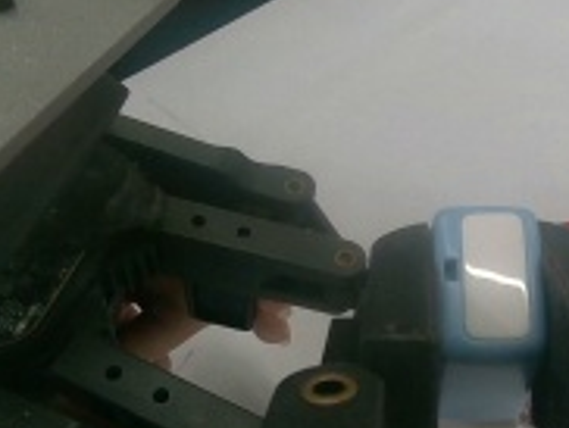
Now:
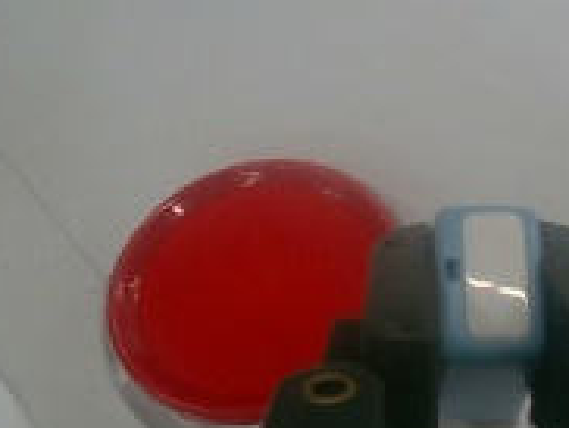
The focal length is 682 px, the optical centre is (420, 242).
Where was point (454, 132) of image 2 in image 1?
out of view
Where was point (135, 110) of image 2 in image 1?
[440, 207]
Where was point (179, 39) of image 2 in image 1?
[460, 155]
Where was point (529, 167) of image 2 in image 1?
out of view
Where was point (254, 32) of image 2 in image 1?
[518, 145]
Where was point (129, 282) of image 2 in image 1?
hidden
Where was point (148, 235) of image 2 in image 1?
hidden
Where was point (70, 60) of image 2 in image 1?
[380, 179]
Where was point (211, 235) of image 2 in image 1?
hidden
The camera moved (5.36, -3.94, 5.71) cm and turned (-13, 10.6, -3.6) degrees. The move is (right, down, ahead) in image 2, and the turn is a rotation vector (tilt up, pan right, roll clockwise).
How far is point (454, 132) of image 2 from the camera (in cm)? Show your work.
Same point in image 1: out of view, so can't triangulate
Estimated depth ≈ 21.4 cm
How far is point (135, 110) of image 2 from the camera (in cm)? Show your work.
Same point in image 1: (440, 207)
Lens distortion: small
Without the rotation = (440, 207) rotated by (13, -10.6, 3.6) degrees = (318, 43)
Parallax in x = 318 - 135 = 183 px
Pixels from centre = 318 - 420 = -102 px
Depth = (focal length × move right - pixels from centre × move ahead) / parallax = (682 × 5.36 - (-102) × 5.71) / 183 = (3655.52 - (-582.42)) / 183 = 4237.94 / 183 = 23.2 cm
